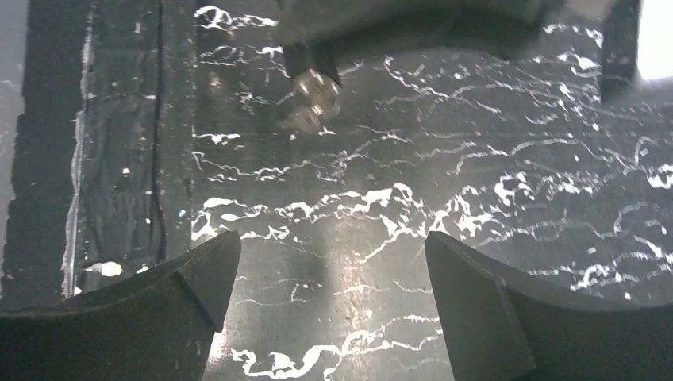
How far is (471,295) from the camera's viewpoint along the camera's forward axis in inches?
4.03

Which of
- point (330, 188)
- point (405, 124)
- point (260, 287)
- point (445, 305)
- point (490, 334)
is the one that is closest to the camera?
point (490, 334)

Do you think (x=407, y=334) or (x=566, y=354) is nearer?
(x=566, y=354)

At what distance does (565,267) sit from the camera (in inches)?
14.10

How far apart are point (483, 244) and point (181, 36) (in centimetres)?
37.8

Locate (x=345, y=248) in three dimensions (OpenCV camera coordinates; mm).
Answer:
(8, 53, 333)

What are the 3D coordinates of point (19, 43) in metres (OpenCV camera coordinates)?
(-0.305, -0.145, 0.328)

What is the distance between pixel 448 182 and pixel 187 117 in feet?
0.894

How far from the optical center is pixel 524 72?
15.50 inches

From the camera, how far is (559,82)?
39.7 cm

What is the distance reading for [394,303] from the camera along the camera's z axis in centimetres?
33.0

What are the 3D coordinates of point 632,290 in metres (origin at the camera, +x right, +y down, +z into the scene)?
(0.315, 0.103, 0.363)

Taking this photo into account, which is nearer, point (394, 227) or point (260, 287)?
point (260, 287)

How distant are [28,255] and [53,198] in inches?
2.06

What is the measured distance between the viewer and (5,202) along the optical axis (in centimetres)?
30.2

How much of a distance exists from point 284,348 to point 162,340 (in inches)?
9.56

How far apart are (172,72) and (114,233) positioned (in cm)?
16.7

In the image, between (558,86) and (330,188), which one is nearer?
(330,188)

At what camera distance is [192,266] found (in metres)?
0.107

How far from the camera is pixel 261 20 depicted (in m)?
0.364

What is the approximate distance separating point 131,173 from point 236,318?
0.555ft

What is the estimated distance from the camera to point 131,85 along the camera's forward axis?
33.9 centimetres

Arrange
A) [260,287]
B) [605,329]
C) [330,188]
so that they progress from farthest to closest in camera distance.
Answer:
[330,188], [260,287], [605,329]
